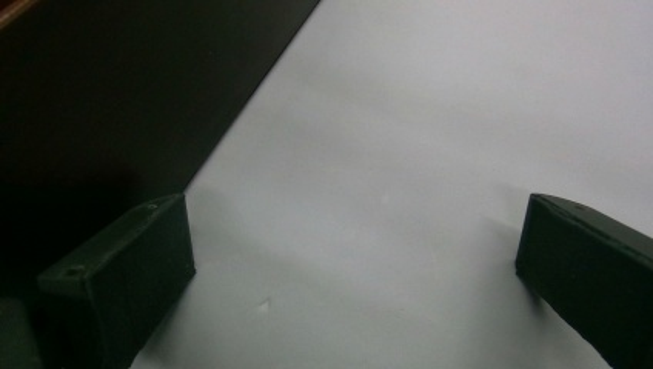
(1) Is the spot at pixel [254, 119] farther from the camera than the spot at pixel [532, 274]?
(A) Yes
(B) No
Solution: (A)
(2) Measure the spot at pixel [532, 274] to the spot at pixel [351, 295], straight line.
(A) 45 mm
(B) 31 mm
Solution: (A)
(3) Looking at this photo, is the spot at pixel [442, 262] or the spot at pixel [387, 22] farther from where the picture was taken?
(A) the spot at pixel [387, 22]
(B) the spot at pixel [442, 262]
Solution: (A)
